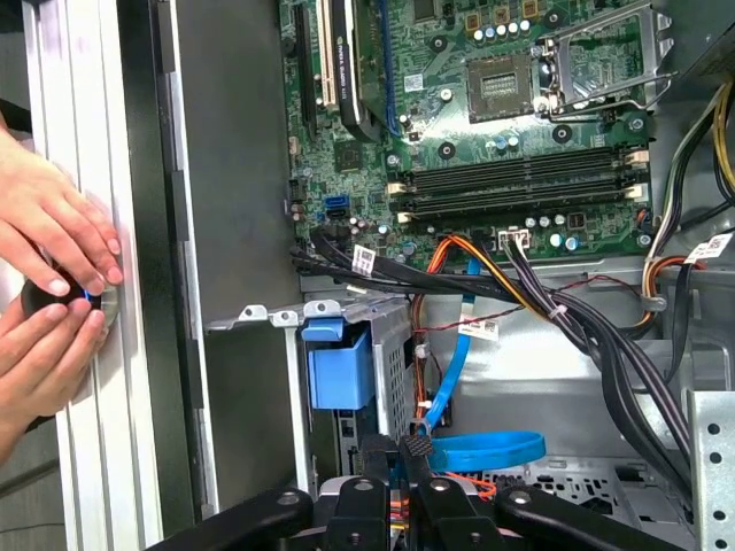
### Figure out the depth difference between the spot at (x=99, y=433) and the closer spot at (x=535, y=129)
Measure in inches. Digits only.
6

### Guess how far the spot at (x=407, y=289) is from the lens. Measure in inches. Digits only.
11

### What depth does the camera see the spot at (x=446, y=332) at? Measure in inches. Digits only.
13

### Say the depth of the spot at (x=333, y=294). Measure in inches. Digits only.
14

